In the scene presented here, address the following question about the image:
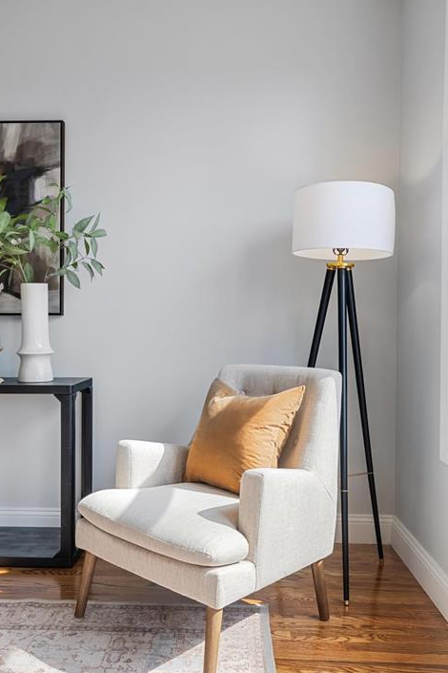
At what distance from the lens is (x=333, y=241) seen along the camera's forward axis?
7.58 ft

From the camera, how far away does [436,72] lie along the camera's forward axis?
2.43 meters

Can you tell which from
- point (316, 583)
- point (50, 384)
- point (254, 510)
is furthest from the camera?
point (50, 384)

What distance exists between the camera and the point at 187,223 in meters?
3.00

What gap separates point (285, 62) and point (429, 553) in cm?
228

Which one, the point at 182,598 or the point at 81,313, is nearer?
the point at 182,598

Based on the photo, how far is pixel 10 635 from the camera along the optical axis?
1999mm

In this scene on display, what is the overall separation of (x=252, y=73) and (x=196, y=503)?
2.05 metres

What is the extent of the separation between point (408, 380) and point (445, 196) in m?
0.86

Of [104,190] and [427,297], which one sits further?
[104,190]

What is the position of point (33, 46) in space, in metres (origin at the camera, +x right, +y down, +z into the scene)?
(-0.92, -1.40, 3.02)

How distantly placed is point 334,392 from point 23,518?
1.73 meters

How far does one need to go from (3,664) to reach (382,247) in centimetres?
190

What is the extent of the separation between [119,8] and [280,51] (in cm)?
80

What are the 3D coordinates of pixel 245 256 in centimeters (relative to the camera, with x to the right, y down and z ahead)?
(10, -38, 299)

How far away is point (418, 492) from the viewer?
2.60 metres

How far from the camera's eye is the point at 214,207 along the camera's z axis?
9.81 ft

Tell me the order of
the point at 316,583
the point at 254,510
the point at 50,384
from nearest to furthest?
the point at 254,510 → the point at 316,583 → the point at 50,384

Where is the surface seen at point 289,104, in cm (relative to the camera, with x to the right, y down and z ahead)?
(31, -110, 297)

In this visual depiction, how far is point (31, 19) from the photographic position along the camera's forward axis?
3.02 meters

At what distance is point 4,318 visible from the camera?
304cm

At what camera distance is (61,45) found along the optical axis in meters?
3.02

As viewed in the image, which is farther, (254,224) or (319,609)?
(254,224)
